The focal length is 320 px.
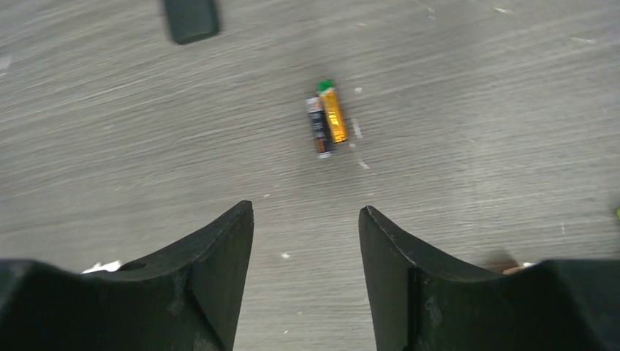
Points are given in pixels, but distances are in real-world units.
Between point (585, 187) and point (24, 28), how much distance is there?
0.44 m

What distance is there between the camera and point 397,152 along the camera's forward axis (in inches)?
8.57

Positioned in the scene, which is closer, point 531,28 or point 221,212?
point 531,28

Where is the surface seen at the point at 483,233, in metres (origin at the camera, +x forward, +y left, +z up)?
(0.216, -0.118, -0.039)

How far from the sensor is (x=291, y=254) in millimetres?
251

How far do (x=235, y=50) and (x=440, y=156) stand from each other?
0.16 metres

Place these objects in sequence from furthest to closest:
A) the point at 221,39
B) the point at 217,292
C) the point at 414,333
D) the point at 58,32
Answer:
the point at 58,32
the point at 221,39
the point at 217,292
the point at 414,333

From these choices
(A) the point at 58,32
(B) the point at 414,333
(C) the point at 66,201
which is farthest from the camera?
(C) the point at 66,201

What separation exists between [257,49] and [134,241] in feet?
0.66

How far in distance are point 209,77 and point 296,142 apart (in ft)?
0.27

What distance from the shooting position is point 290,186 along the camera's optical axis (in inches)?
9.43

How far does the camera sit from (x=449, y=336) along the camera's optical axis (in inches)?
2.36

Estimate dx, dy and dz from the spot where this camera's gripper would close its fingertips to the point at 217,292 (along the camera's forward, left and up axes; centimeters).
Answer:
(-5.5, 2.5, -1.8)

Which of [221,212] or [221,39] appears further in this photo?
[221,212]

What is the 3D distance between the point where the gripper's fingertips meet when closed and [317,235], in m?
0.10

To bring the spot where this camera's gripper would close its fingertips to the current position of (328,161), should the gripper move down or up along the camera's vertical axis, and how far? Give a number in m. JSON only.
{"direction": "up", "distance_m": 0.028}

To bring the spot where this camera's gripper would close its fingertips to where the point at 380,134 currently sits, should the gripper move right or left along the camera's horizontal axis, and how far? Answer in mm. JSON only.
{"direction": "right", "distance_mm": 50}

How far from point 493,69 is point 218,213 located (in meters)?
0.22

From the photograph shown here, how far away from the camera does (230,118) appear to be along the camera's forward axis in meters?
0.24

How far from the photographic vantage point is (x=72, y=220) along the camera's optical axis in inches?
11.55

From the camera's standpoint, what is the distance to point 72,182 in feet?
0.93

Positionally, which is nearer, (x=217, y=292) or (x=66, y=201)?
(x=217, y=292)

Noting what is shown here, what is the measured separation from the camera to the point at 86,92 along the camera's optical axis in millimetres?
262

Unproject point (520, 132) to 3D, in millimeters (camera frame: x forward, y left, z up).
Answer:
(199, -132, 28)

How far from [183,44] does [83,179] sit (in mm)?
156

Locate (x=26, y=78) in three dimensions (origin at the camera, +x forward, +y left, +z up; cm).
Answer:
(27.2, 24.8, 8.5)

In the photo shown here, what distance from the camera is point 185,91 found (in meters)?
0.24
